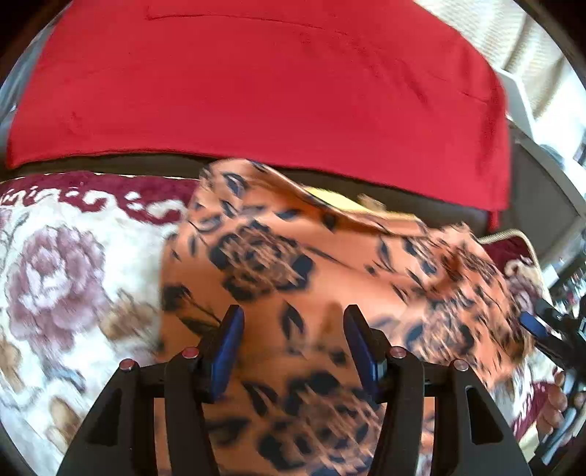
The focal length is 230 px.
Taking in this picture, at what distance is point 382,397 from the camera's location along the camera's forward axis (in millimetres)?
64

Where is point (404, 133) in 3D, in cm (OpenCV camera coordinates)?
(19.0, -19.7, 30.4)

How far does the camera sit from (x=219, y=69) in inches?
8.88

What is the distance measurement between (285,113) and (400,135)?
0.628 ft

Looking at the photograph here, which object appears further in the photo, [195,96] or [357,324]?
[195,96]

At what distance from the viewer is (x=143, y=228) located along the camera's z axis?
6.94 inches

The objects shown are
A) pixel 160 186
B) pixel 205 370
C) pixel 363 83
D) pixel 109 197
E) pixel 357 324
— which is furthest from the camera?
pixel 363 83

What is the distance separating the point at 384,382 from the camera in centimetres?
6.7

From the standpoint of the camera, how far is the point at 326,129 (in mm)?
285

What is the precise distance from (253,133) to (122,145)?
0.640 feet

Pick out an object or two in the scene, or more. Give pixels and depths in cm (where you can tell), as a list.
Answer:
- red cloth (256,81): 24.4 cm
- floral rug (66,264)

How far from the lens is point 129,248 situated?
0.160 metres

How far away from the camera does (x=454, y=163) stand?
339mm

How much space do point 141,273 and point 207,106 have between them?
0.232 m

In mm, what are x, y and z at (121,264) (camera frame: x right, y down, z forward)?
(-142, 11, 150)

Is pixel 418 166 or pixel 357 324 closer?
pixel 357 324

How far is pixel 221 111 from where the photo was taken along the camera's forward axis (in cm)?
24.9

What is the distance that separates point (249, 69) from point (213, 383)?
0.346 m
